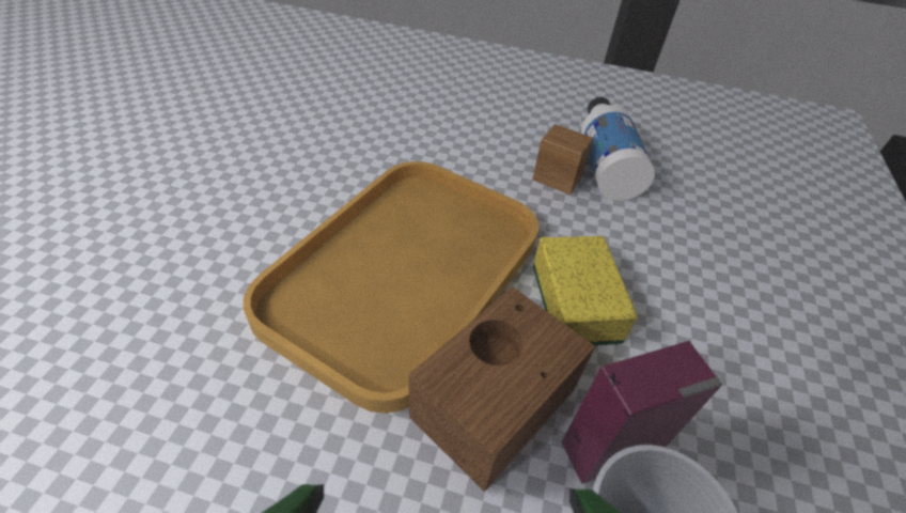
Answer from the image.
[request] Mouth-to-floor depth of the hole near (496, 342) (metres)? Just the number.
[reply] 0.02
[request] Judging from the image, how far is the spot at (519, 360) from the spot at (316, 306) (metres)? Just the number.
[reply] 0.20
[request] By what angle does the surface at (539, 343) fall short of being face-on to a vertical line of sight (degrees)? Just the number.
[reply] 0
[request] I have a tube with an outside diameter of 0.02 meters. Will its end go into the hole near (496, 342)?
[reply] Yep.
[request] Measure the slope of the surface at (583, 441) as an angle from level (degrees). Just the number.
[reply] 90
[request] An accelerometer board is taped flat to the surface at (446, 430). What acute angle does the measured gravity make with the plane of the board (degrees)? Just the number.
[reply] 0
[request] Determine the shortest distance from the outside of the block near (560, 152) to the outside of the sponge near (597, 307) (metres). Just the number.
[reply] 0.10
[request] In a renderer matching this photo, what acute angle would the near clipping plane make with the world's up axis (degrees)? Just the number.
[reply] 47
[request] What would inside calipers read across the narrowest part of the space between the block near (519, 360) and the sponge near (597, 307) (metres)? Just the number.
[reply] 0.02
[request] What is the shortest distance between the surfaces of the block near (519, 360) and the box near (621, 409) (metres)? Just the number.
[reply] 0.02
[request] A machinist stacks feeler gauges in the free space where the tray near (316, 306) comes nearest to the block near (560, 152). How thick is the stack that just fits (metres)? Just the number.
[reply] 0.07
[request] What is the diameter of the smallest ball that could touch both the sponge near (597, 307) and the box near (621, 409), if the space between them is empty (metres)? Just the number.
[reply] 0.07
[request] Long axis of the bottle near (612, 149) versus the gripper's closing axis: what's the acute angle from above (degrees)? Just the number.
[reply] 88
